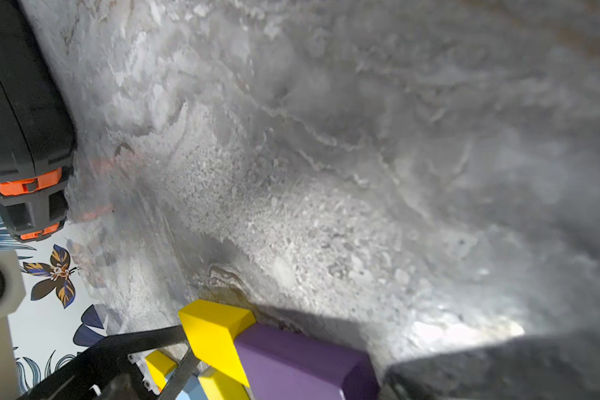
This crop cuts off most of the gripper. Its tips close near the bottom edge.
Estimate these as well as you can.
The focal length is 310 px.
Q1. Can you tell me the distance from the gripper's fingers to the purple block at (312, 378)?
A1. 1.8 centimetres

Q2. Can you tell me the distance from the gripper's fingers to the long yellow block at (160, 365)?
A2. 24.7 centimetres

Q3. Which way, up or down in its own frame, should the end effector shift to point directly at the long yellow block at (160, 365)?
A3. down

